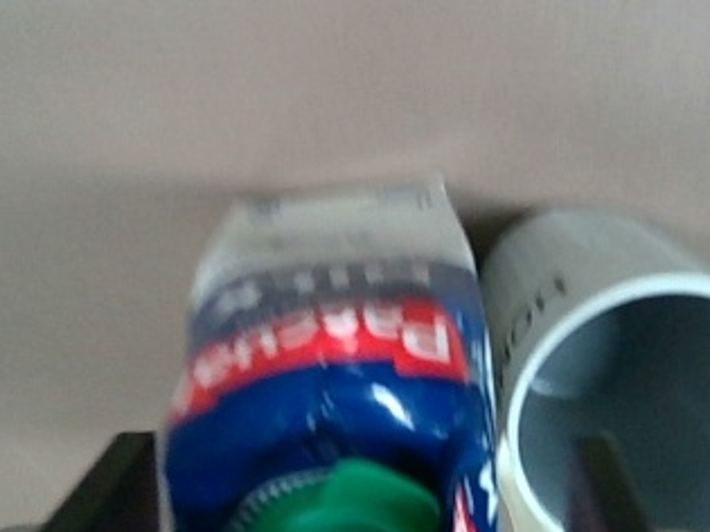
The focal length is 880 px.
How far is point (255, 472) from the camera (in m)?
0.148
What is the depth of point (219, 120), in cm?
30.3
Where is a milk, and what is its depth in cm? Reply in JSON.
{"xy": [334, 413], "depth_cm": 15.0}
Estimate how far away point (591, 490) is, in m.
0.136
